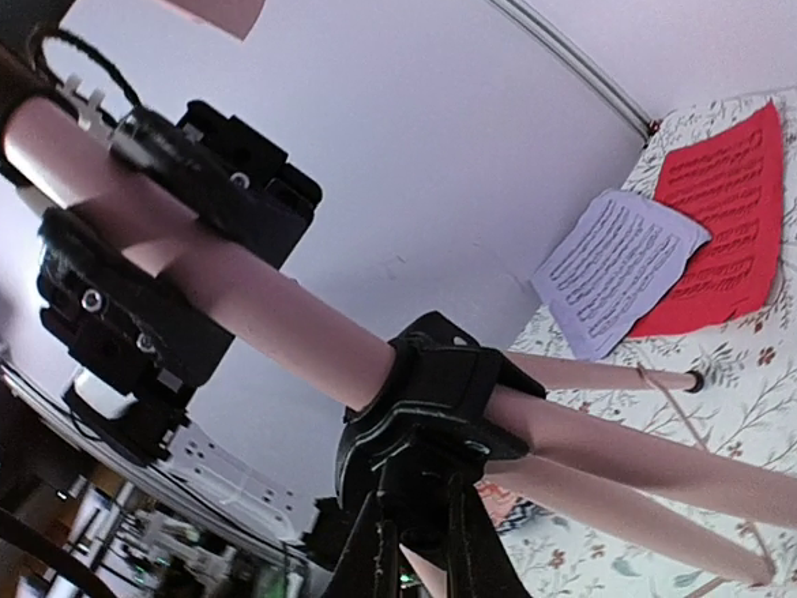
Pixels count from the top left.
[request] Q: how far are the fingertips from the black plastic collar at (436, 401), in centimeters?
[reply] 2.5 cm
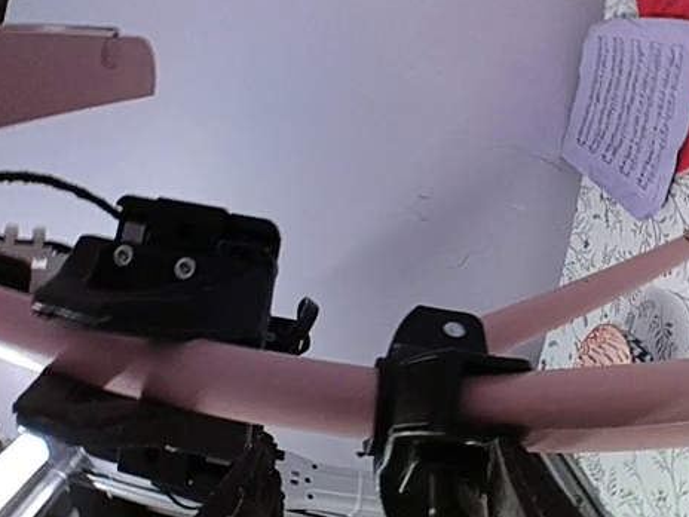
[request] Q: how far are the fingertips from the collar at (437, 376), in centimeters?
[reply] 2.2 cm
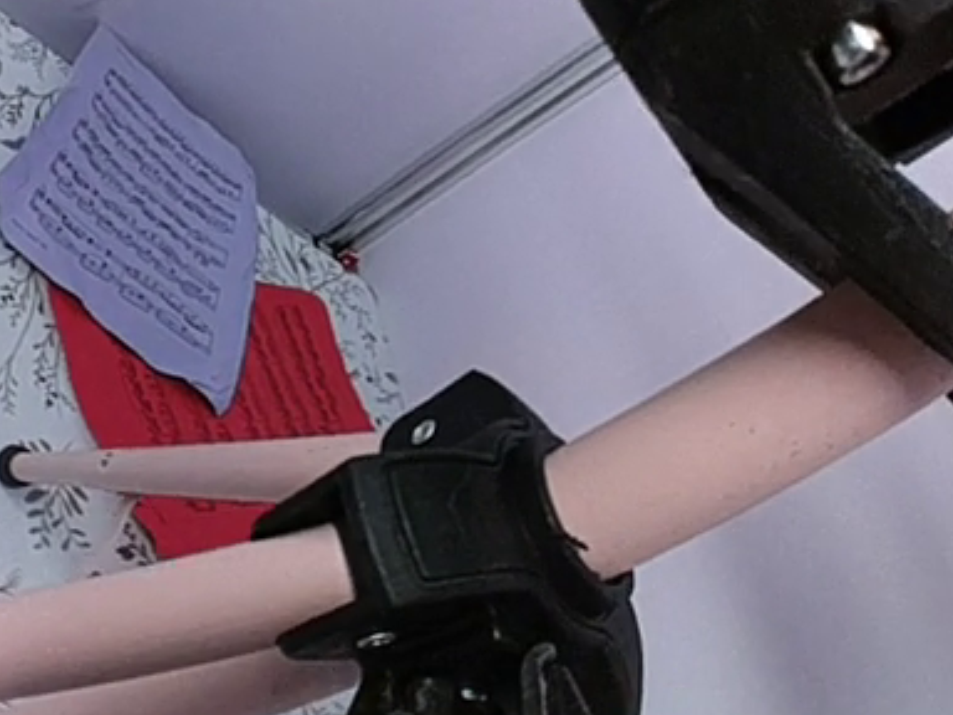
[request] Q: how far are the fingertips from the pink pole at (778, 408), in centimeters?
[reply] 5.0 cm
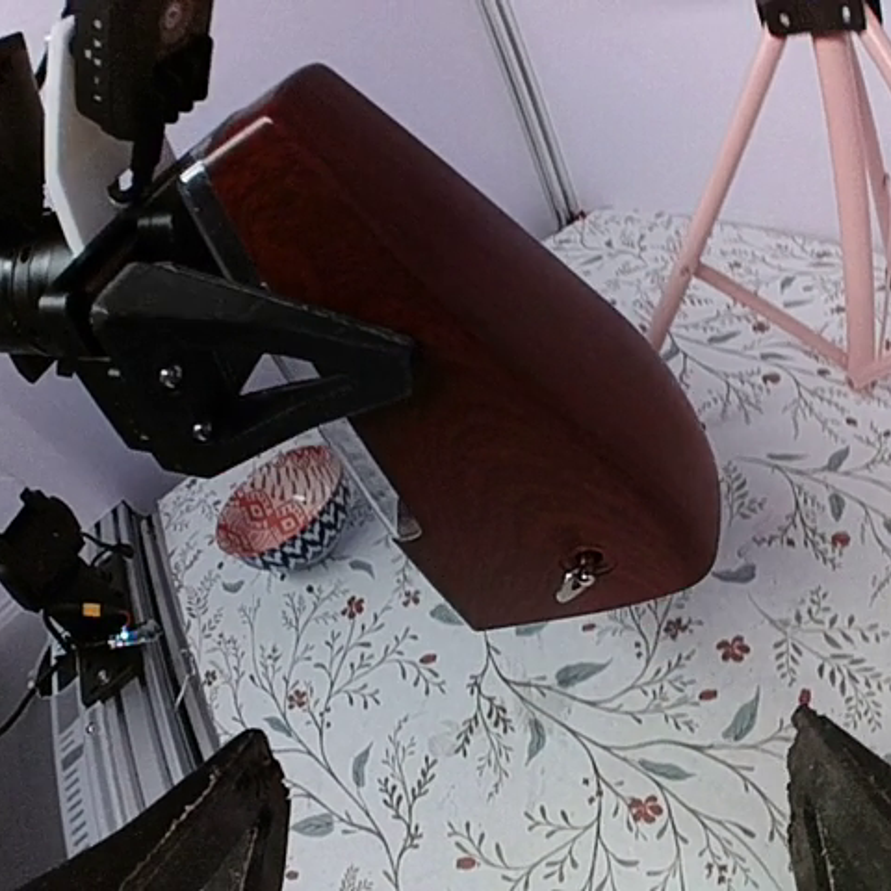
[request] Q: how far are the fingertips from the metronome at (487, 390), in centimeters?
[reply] 9.8 cm
